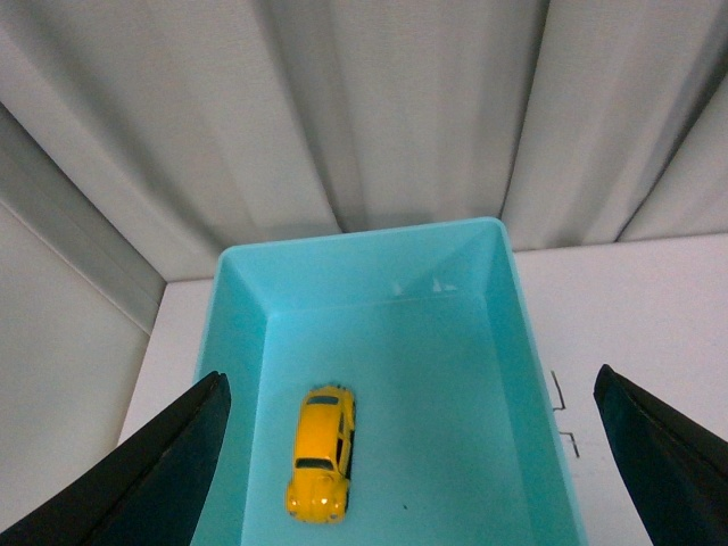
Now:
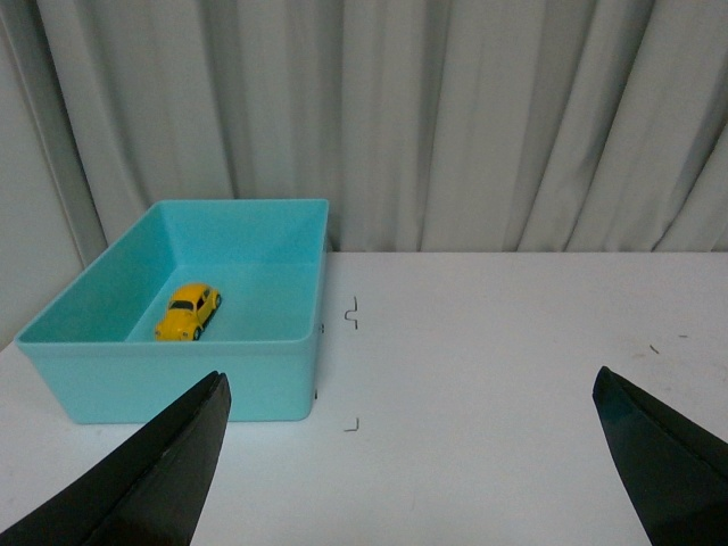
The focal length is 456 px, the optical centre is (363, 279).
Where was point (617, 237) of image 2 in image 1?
out of view
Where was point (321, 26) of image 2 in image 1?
out of view
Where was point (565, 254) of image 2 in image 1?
out of view
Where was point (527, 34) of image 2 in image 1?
out of view
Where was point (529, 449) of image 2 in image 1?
out of view
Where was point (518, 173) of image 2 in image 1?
out of view
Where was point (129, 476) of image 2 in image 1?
on the gripper
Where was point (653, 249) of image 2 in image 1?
out of view
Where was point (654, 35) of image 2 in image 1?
out of view
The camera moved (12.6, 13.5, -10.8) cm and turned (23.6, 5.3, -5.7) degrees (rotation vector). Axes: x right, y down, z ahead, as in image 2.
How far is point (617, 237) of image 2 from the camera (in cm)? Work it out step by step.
Same point in image 1: out of view, so can't triangulate
Estimated depth ≈ 66.4 cm
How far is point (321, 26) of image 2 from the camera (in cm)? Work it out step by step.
Same point in image 1: out of view, so can't triangulate
Estimated depth ≈ 51.3 cm
